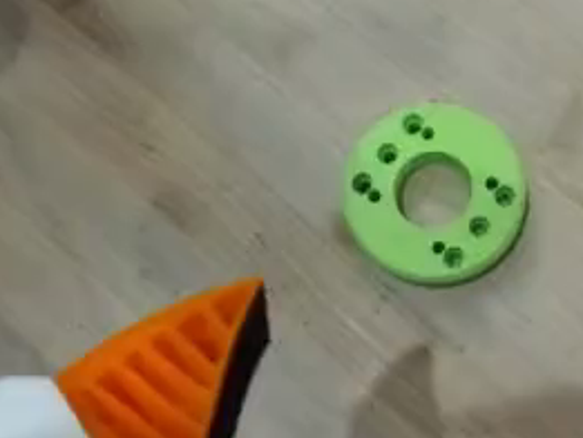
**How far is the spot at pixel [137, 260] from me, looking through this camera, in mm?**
approx. 435 mm

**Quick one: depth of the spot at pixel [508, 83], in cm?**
approx. 40.9 cm

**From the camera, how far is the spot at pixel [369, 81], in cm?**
approx. 42.6 cm

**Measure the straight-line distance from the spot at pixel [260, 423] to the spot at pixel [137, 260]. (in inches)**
approx. 4.1 in

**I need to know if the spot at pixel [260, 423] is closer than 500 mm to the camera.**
yes

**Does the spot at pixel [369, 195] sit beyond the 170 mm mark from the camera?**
yes

